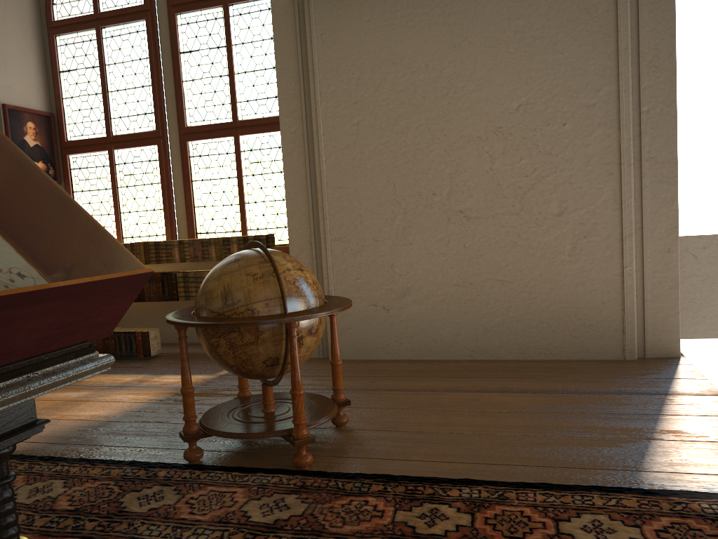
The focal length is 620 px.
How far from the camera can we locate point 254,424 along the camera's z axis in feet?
13.5

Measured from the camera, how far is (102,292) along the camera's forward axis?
5.53 feet

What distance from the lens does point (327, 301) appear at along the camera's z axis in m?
4.38

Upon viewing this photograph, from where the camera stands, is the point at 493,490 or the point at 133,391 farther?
the point at 133,391

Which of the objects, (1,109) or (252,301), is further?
(1,109)

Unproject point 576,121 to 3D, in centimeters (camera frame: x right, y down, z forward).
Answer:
(211, -155, 603)

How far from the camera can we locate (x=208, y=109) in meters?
8.16

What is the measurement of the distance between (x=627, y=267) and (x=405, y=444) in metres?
3.17

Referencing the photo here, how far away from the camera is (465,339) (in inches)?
259

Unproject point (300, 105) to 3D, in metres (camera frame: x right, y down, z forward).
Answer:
(-0.65, -1.95, 6.88)

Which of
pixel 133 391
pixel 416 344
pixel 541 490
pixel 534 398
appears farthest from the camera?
pixel 416 344

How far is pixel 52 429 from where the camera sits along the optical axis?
5095 millimetres

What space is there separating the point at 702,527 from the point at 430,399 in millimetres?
2558

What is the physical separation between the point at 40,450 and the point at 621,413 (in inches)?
169

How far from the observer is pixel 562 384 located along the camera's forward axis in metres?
5.43

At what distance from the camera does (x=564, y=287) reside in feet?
20.4

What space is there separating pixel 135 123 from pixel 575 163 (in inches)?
228

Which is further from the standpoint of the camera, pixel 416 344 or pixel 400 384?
pixel 416 344

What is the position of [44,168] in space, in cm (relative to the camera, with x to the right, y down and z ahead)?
(-438, -158, 866)

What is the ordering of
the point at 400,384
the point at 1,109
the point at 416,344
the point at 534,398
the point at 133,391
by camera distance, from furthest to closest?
the point at 1,109, the point at 416,344, the point at 133,391, the point at 400,384, the point at 534,398

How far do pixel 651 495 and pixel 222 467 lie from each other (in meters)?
2.50

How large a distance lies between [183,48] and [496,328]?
5.42 metres

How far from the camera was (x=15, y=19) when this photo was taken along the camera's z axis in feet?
27.1
